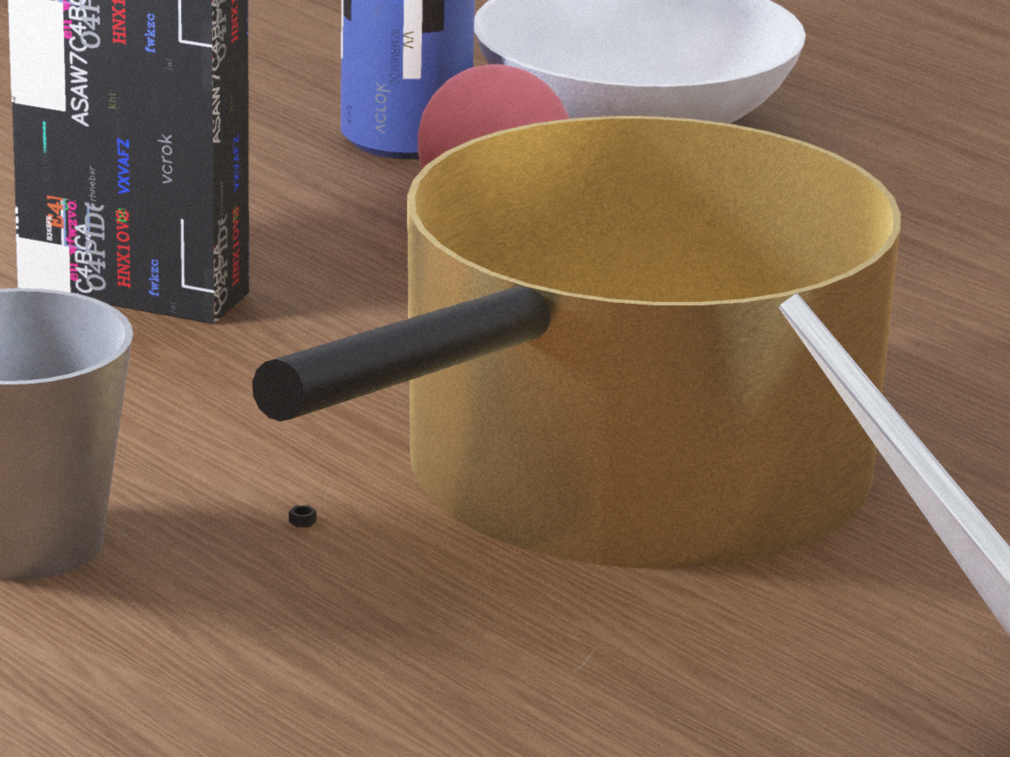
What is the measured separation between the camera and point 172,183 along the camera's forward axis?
1.600 meters

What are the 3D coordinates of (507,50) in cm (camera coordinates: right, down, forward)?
(0.1, -17.1, 188.2)

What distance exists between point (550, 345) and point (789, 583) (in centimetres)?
13.5

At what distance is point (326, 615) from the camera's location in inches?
54.41

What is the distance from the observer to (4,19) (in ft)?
6.496

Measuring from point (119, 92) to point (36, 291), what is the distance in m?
0.188

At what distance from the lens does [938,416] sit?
155.6 cm

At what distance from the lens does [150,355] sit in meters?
1.591

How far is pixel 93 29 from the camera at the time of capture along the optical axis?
5.194ft

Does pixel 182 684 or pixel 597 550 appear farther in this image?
pixel 597 550

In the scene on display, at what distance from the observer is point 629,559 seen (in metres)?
1.422

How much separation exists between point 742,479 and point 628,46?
0.553m

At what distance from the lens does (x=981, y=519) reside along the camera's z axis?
3.539ft

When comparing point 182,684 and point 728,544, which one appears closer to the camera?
point 182,684

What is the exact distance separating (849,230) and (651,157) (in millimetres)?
97

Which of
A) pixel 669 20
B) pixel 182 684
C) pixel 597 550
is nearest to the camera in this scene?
pixel 182 684

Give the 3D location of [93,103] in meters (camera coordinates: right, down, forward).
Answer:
(-0.182, -0.122, 1.598)
